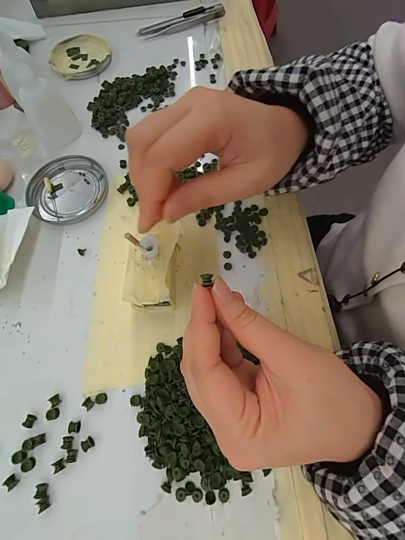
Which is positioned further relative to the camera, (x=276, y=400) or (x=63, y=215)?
(x=63, y=215)

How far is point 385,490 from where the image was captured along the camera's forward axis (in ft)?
0.46

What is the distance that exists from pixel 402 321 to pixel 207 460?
16.6cm

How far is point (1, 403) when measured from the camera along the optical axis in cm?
22.6

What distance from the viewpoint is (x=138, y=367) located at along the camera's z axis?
23.2cm

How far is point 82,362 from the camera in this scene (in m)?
0.23

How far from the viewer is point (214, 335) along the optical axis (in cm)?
15.3

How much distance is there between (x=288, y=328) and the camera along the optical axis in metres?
0.24

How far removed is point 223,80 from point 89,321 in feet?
1.05

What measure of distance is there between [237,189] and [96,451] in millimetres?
202

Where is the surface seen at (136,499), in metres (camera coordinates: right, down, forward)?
(-0.044, 0.148, 0.208)

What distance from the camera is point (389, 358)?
0.582 feet

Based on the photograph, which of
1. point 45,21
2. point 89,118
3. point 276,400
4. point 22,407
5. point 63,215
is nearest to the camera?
point 276,400

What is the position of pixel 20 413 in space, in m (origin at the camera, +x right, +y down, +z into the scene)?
(-0.134, 0.102, 0.223)

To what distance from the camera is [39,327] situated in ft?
0.81

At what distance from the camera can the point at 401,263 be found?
21.2cm

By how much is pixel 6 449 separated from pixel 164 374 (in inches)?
4.70

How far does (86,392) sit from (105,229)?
13.8 cm

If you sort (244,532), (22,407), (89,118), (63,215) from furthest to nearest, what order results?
(89,118), (63,215), (22,407), (244,532)

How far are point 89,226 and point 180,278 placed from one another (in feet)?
0.34

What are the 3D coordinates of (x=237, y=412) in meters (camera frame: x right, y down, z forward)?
(0.016, 0.065, 0.143)

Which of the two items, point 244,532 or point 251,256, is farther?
point 251,256
